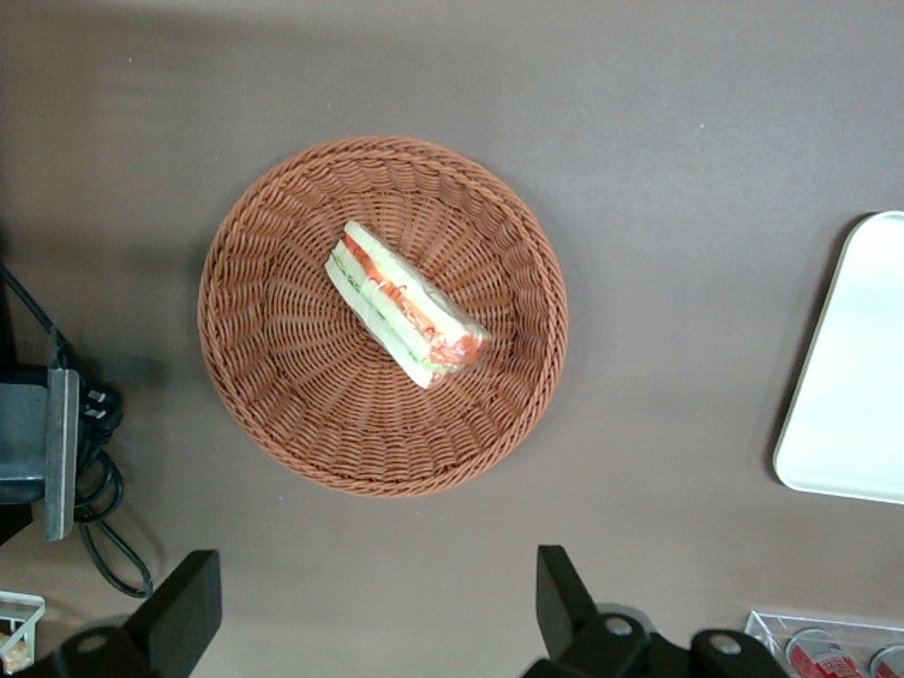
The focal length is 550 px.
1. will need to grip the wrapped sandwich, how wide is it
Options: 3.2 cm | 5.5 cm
5.5 cm
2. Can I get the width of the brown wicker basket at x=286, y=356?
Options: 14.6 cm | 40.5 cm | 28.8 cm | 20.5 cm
28.8 cm
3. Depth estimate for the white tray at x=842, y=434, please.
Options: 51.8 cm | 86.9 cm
51.8 cm
